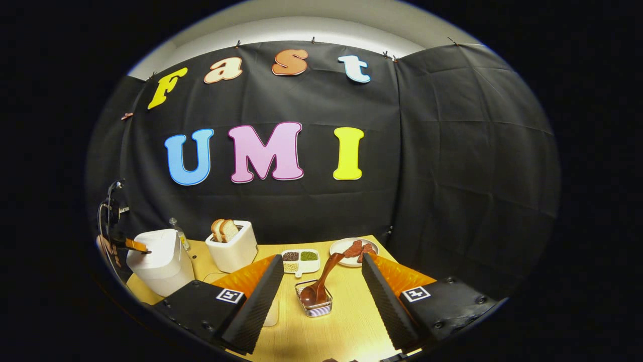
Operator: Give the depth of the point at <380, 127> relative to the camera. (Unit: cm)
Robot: 83.2 cm.
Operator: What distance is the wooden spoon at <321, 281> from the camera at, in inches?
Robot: 12.9 in.
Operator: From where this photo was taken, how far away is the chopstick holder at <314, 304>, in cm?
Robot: 28.0 cm.
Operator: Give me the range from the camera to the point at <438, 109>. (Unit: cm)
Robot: 61.8 cm.
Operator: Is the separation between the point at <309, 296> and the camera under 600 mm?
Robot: Yes.
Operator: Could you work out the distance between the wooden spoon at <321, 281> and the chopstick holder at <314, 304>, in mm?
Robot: 73 mm.
